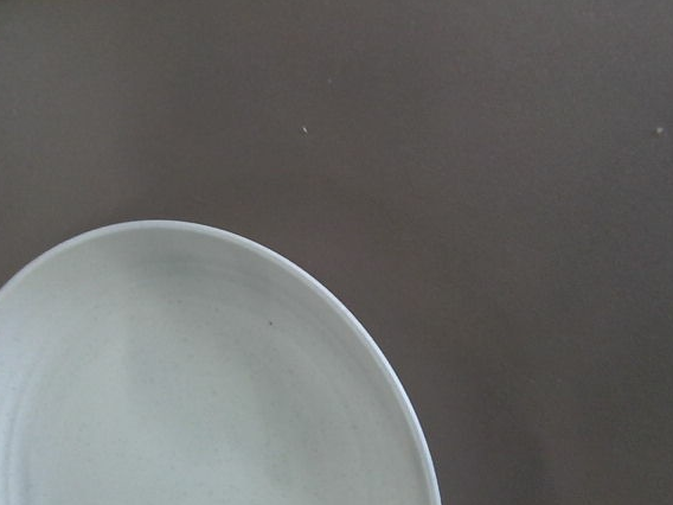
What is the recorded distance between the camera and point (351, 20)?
0.21 metres

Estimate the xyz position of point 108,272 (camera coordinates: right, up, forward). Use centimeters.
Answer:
(-8.7, -0.7, 20.8)

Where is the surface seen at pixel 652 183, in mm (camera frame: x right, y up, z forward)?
(101, 22, 176)

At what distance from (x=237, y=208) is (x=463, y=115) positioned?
9.2 cm

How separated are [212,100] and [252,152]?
2.9 cm

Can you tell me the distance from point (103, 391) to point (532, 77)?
7.91 inches

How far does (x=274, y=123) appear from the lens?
214 millimetres

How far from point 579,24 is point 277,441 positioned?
0.18 m

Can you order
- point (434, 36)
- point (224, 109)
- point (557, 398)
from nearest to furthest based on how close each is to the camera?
point (557, 398) < point (434, 36) < point (224, 109)

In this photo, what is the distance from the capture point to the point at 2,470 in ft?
0.73

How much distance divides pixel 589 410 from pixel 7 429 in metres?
0.22

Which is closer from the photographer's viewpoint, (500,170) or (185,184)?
(500,170)

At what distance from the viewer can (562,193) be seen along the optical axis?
0.18m

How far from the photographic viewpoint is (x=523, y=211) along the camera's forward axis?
0.19 meters

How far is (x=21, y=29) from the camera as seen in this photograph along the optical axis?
252 millimetres

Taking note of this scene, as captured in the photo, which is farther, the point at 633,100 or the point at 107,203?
the point at 107,203

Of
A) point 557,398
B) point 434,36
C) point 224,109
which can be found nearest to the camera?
point 557,398

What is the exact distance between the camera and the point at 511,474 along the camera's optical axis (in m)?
0.18

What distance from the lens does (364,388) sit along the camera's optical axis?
7.37 inches

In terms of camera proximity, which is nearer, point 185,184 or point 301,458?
point 301,458

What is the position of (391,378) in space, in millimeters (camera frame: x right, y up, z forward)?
(19, -43, 185)

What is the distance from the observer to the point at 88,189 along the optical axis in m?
0.23

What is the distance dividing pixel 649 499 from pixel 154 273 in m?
0.18
